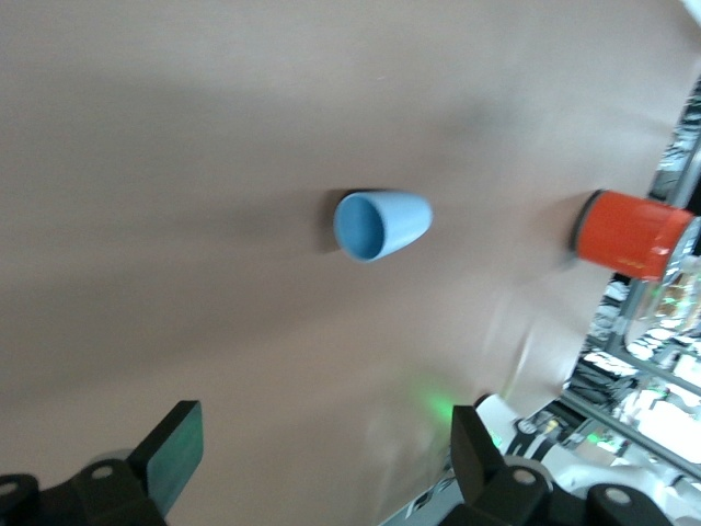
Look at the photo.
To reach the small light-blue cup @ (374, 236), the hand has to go right.
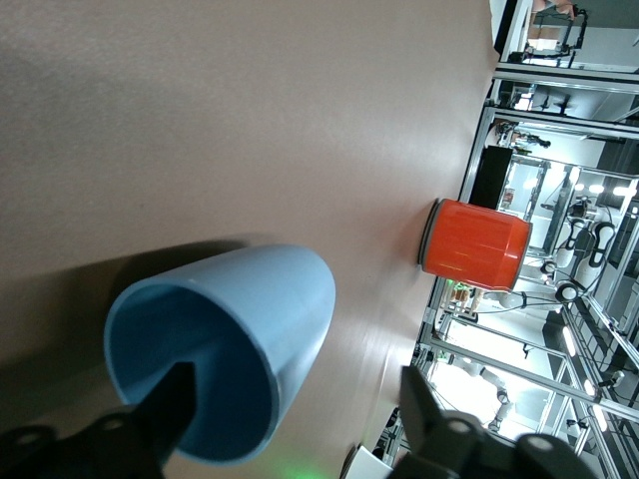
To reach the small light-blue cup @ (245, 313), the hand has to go left.
